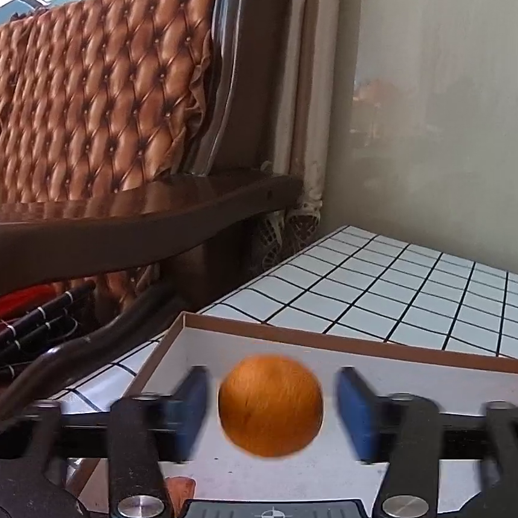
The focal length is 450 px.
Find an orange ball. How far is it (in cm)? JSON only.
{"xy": [268, 400], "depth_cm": 12.7}
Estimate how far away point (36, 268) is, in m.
0.28
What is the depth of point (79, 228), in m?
0.30
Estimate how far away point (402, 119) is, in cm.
58.8
